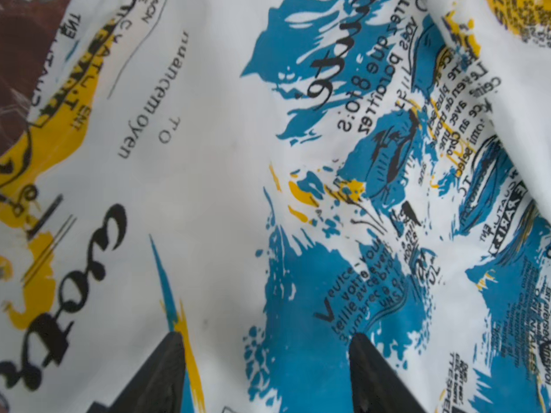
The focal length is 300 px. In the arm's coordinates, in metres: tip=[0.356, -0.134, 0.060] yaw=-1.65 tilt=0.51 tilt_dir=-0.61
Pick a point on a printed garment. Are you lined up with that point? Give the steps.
Printed garment: at (355, 126)
Going straight down, the gripper lands at: (251, 320)
Error right in the image: about 0.047 m
Error up in the image: about 0.073 m
Image right, in the arm's axes = (cos(yaw), sin(yaw)) = (cos(-1.65), sin(-1.65)) = (-0.079, -0.997)
Image up, in the arm's axes = (-sin(yaw), cos(yaw)) = (0.997, -0.079)
Move = error right * image right + error up * image up = 0.047 * (-0.079, -0.997) + 0.073 * (0.997, -0.079) = (0.069, -0.053) m
New position = tip + move = (0.356, -0.134) + (0.069, -0.053) = (0.425, -0.187) m
Length of the move = sqrt(0.069^2 + (-0.053)^2) = 0.087 m
Lined up (within 0.02 m)? 0.087 >= 0.02, so no
